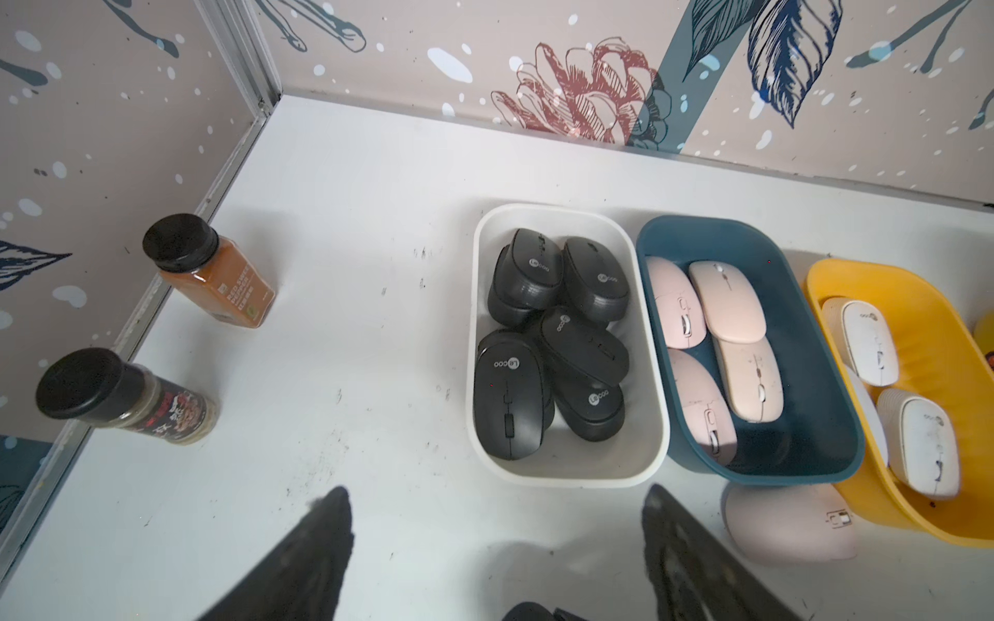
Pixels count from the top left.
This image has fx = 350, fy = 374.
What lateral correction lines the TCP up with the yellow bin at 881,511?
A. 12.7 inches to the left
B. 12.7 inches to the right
B

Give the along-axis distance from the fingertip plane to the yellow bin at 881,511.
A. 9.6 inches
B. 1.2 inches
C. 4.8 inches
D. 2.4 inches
C

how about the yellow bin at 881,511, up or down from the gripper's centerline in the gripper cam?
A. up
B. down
B

